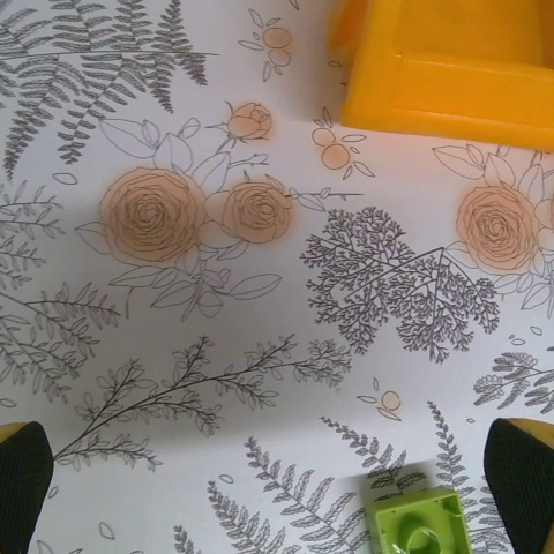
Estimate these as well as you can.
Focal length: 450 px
<question>In the end effector's frame, what is the left/right and up/down move toward the lime brick at (416,525)? [centimeters]</question>
<answer>5.3 centimeters to the right and 7.2 centimeters down</answer>
<question>Compute the distance along the gripper's forward axis from the finger tips to the lime brick at (416,525). [centimeters]</question>
<answer>approximately 3.2 centimeters</answer>
